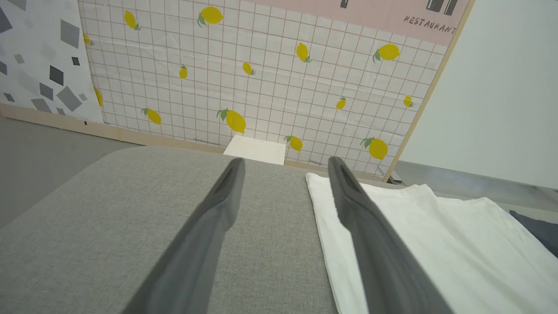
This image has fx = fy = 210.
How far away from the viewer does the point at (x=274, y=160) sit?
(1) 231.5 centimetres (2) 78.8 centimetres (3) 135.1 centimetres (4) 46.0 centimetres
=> 2
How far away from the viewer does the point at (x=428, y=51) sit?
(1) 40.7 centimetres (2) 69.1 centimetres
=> 2
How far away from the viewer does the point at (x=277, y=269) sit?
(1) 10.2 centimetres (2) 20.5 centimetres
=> 2
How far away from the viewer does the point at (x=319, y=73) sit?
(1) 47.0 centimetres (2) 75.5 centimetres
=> 2
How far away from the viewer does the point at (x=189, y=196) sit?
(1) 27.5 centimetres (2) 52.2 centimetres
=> 1
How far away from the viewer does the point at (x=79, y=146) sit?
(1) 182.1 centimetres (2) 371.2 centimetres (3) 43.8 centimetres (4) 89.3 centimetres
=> 4
